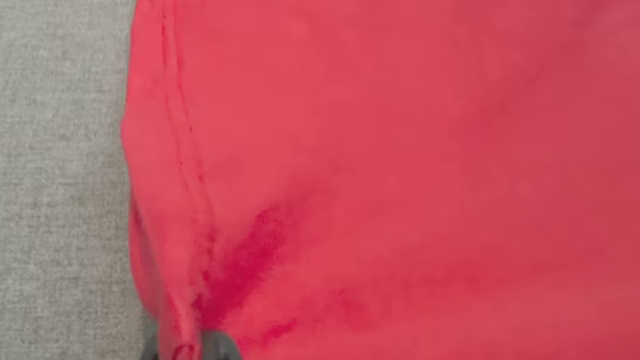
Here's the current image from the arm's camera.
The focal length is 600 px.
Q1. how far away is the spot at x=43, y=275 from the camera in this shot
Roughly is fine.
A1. 6 inches

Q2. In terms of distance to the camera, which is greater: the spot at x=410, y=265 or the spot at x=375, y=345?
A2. The spot at x=410, y=265

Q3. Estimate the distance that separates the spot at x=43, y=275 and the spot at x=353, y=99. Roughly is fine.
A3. 5 inches

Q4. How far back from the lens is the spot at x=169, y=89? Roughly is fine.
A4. 8 inches

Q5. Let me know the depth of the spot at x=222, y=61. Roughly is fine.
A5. 8 inches

